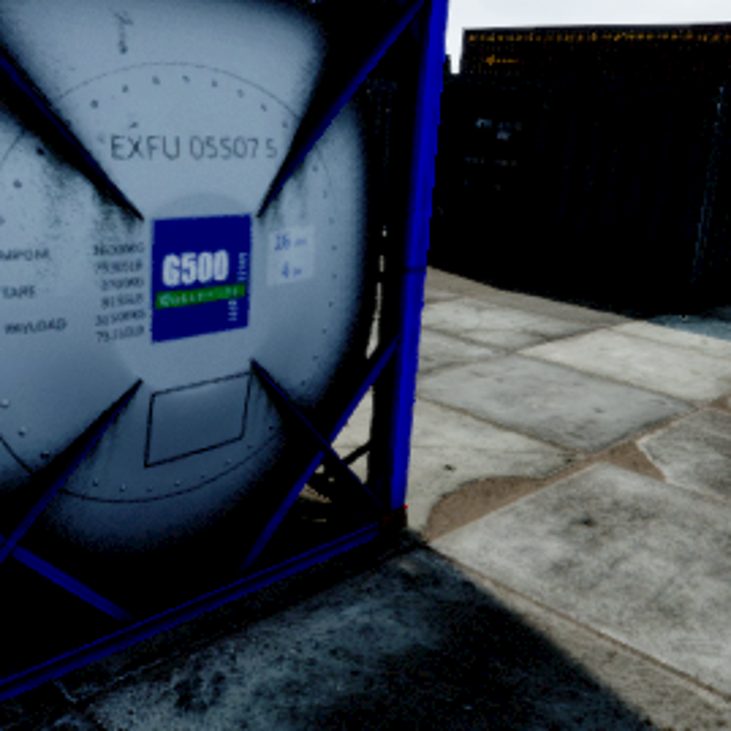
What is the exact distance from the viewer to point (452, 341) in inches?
366

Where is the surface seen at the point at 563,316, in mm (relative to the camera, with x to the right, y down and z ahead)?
(2497, -646, 10890)

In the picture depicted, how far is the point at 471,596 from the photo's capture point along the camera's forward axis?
4383 millimetres

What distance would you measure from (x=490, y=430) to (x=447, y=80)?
844cm

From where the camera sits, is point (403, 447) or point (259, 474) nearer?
point (259, 474)

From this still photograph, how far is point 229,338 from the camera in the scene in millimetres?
3771

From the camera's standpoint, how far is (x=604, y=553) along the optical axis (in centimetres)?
492

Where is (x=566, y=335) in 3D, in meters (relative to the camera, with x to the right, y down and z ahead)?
(2.30, -0.37, 9.91)

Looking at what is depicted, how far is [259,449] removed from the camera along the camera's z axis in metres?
4.21

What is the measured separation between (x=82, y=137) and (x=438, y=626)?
2.65 metres

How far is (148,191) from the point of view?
3307 millimetres

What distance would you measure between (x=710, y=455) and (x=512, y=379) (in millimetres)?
2047

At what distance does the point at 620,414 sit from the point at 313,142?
14.5ft

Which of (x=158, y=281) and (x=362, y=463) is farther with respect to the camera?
(x=362, y=463)

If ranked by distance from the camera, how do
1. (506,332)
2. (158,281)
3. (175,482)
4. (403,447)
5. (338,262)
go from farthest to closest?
(506,332)
(403,447)
(338,262)
(175,482)
(158,281)

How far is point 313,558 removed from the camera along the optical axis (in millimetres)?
4561

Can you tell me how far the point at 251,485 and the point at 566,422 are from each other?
11.4 ft

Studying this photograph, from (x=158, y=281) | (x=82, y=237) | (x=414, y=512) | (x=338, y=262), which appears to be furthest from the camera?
(x=414, y=512)

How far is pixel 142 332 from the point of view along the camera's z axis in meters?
3.44

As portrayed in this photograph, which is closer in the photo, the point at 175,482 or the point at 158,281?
the point at 158,281

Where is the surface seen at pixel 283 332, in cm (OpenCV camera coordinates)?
(-37, -16, 402)

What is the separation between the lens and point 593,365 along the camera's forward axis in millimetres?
8739

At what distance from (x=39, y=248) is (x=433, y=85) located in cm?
220
